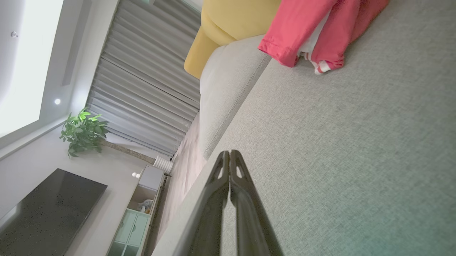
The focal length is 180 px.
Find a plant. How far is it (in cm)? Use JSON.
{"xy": [83, 131], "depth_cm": 279.9}
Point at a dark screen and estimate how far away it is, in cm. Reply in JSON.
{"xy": [46, 209], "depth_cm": 190.5}
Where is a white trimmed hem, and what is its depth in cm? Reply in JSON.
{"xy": [310, 45], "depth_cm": 19.9}
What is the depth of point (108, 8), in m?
2.75
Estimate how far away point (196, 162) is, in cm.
206.1
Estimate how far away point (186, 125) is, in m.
3.88
